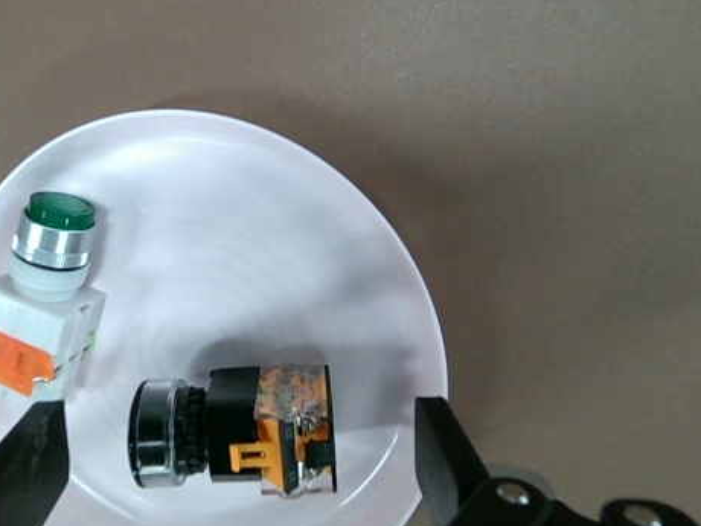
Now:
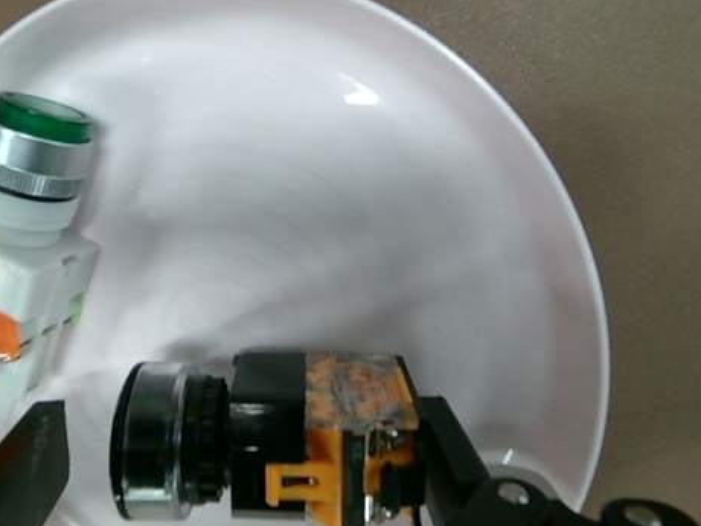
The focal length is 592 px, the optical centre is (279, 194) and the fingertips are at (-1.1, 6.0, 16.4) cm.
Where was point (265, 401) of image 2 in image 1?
[231, 403]
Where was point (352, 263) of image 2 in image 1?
[284, 303]
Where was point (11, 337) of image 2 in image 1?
[48, 365]
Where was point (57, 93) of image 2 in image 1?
[70, 187]
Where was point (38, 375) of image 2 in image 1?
[67, 389]
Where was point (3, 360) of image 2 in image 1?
[43, 381]
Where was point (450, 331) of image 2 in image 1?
[353, 346]
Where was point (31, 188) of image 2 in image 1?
[56, 263]
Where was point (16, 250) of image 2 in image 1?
[47, 305]
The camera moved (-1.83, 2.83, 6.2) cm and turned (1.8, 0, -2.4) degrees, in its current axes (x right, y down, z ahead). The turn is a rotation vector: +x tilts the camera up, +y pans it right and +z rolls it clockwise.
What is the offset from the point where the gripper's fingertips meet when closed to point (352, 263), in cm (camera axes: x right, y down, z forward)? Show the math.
Match in image 1: (284, 303)
Lens distortion: small
Without the rotation = (284, 303) rotated by (-1.8, 0, 2.4) degrees = (279, 322)
Parallax in x = 279 - 352 = -73 px
Pixels from centre = 279 - 279 = 0 px
Depth = (focal length * move right - pixels from centre * move ahead) / parallax = (592 * (-1.83) - 0 * 6.2) / (-73) = (-1083.36 - 0) / (-73) = -1083.36 / (-73) = 14.8 cm
Right of the camera = (x - centre x) * depth / focal length = (352 - 279) * 14.8 / 592 = 1.8 cm
Down from the camera = (y - centre y) * depth / focal length = (263 - 194) * 14.8 / 592 = 1.7 cm
From the fingertips = (right, down, depth) - fingertips = (1.8, 1.7, 14.8) - (-1.1, 6.0, 16.4) = (2.9, -4.3, -1.6) cm
Between the fingers? no
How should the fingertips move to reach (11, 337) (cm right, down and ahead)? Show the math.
Match in image 1: (48, 365)
Lens distortion: small
Without the rotation = (48, 365) rotated by (-1.8, 0, 2.4) degrees = (38, 375)
Parallax in y = 375 - 337 = 38 px
Pixels from centre = 375 - 194 = 181 px
Depth = (focal length * move down - pixels from centre * move ahead) / parallax = (592 * 2.83 - 181 * 6.2) / 38 = (1675.36 - 1122.2) / 38 = 553.16 / 38 = 14.6 cm
Right of the camera = (x - centre x) * depth / focal length = (11 - 279) * 14.6 / 592 = -6.6 cm
Down from the camera = (y - centre y) * depth / focal length = (337 - 194) * 14.6 / 592 = 3.5 cm
From the fingertips = (right, down, depth) - fingertips = (-6.6, 3.5, 14.6) - (-1.1, 6.0, 16.4) = (-5.5, -2.5, -1.8) cm
Between the fingers? no
